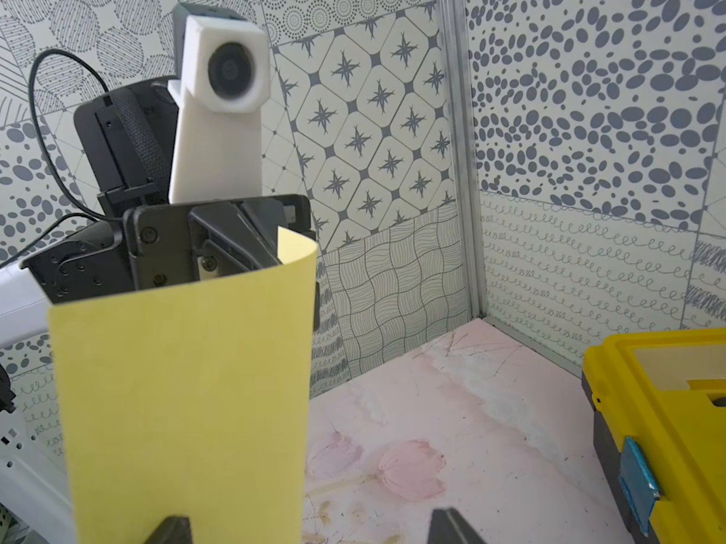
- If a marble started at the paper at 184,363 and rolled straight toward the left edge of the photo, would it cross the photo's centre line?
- No.
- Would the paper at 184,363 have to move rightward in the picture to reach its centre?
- Yes.
